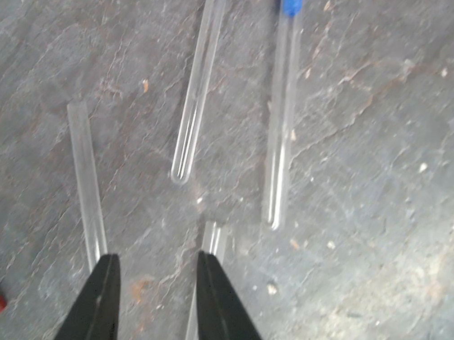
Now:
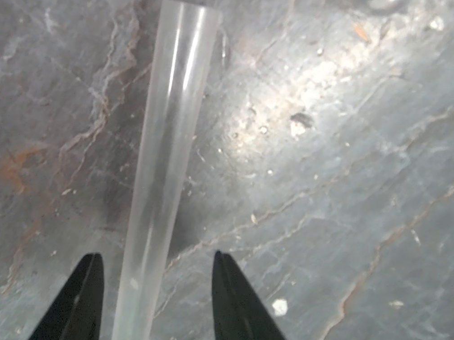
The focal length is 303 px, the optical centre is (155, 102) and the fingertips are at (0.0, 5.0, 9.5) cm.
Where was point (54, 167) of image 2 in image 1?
[155, 291]
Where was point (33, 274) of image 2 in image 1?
out of view
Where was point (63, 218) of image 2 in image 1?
[155, 322]
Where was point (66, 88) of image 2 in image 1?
[166, 252]
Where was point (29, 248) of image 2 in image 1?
[135, 338]
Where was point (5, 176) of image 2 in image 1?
[133, 292]
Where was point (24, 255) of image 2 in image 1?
out of view
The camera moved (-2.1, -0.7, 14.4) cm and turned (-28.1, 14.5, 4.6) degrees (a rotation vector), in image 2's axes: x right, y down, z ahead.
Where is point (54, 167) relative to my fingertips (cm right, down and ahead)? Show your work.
Same point in image 1: (155, 291)
Lens distortion: small, but non-square pixels can throw off triangulation
Depth: about 10.0 cm
Right of the camera: about -3.4 cm
Down from the camera: about 2.0 cm
From the fingertips = (right, down, depth) - fingertips = (-3.4, 2.0, 10.0) - (0.0, 5.0, 9.5) = (-3.4, -3.0, 0.5) cm
If I closed now, would that point be between the fingertips? no
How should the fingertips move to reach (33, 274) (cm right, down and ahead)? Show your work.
Same point in image 1: out of view, so can't triangulate
Depth: about 11.4 cm
Right of the camera: about -4.6 cm
Down from the camera: about 6.1 cm
From the fingertips = (right, down, depth) - fingertips = (-4.6, 6.1, 11.4) - (0.0, 5.0, 9.5) = (-4.6, 1.1, 1.9) cm
If I closed now, would that point be between the fingertips? maybe
